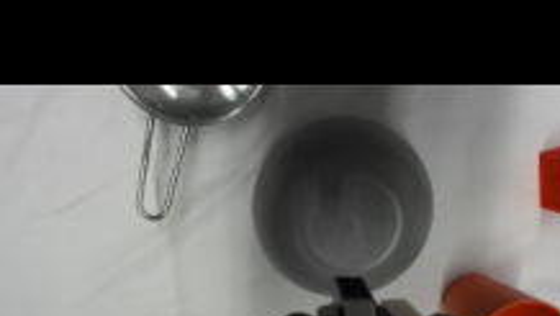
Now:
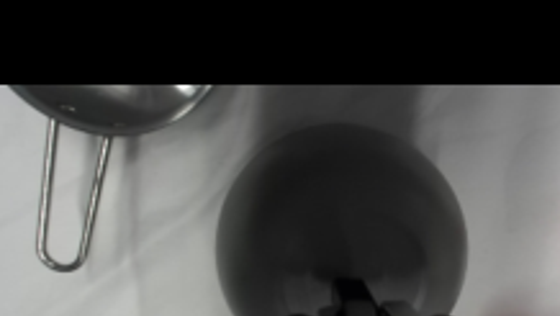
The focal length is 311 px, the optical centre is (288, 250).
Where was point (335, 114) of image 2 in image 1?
[340, 109]
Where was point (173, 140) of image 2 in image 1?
[223, 129]
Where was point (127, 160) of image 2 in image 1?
[192, 143]
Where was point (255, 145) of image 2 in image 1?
[282, 132]
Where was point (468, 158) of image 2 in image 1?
[438, 141]
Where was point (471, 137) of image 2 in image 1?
[439, 126]
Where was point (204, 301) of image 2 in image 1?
[242, 249]
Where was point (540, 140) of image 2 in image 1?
[491, 127]
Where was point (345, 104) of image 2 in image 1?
[347, 102]
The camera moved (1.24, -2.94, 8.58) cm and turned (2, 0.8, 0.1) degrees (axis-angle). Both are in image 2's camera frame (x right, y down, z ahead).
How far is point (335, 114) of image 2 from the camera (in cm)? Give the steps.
Same point in image 1: (340, 109)
Lens distortion: small
Without the rotation = (340, 109) rotated by (-2, -0.8, -0.1) degrees = (335, 122)
Parallax in y = 122 - 114 = 8 px, too small to triangulate
Depth ≈ 21.1 cm
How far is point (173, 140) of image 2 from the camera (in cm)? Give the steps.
Same point in image 1: (223, 129)
Lens distortion: small
Without the rotation = (223, 129) rotated by (-2, -0.8, -0.1) degrees = (219, 141)
Parallax in x = 219 - 173 = 46 px
Pixels from centre = 219 - 288 = -69 px
Depth = (focal length * move right - pixels from centre * move ahead) / parallax = (311 * 1.24 - (-69) * 8.58) / 46 = (385.64 - (-592.02)) / 46 = 977.66 / 46 = 21.3 cm
